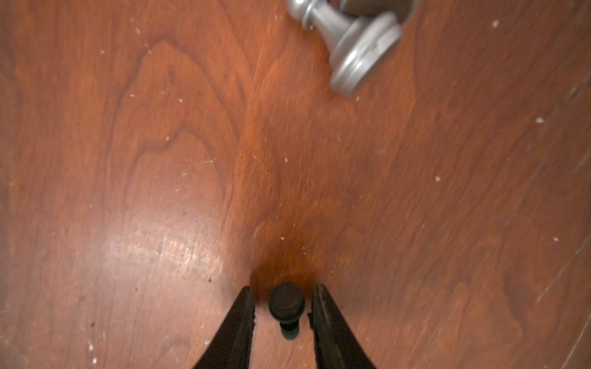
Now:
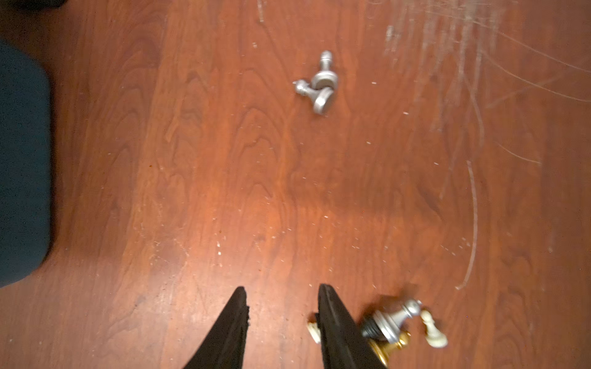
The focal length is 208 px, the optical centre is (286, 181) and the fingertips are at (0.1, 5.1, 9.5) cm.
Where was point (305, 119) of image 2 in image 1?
[304, 98]
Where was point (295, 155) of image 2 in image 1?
[266, 186]
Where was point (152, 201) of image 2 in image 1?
out of view
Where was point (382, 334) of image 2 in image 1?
out of view
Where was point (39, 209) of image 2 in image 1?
out of view
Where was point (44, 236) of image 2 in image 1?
out of view
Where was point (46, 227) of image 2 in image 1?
out of view
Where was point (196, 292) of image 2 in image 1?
out of view
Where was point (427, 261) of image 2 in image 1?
out of view
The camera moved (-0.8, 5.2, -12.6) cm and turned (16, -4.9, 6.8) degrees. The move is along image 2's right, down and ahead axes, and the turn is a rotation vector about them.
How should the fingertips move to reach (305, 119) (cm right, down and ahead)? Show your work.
Match in image 1: (304, 98)
Lens distortion: small
With the camera's turn undone = (304, 98) rotated by (-16, 4.9, -6.8) degrees = (314, 157)
Disparity in y = 157 - 119 = 38 px
Pixels from centre = 157 - 181 = -24 px
Depth = (focal length * move down - pixels from centre * move ahead) / disparity = (208 * 5.2 - (-24) * (-12.6)) / 38 = (1081.6 - 302.4) / 38 = 779.2 / 38 = 20.5 cm
Right of the camera ~ 2.0 cm
Down from the camera ~ -5.7 cm
Offset = (right, down, depth) - fingertips = (2.0, -5.7, 20.5) - (0.1, 5.1, 9.5) = (1.9, -10.8, 11.0) cm
If I closed now, would that point be between the fingertips? no
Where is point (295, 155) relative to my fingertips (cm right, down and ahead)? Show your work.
Match in image 1: (266, 186)
Lens distortion: small
With the camera's turn undone = (266, 186) rotated by (-16, 4.9, -6.8) degrees = (288, 247)
Disparity in y = 247 - 155 = 92 px
Pixels from centre = 247 - 181 = 66 px
Depth = (focal length * move down - pixels from centre * move ahead) / disparity = (208 * 5.2 - 66 * (-12.6)) / 92 = (1081.6 - (-831.6)) / 92 = 1913.2 / 92 = 20.8 cm
Right of the camera = (x - centre x) * depth / focal length = (295 - 286) * 20.8 / 208 = 0.9 cm
Down from the camera = (y - centre y) * depth / focal length = (155 - 181) * 20.8 / 208 = -2.6 cm
Offset = (right, down, depth) - fingertips = (0.9, -2.6, 20.8) - (0.1, 5.1, 9.5) = (0.8, -7.7, 11.3) cm
If I closed now, would that point be between the fingertips? no
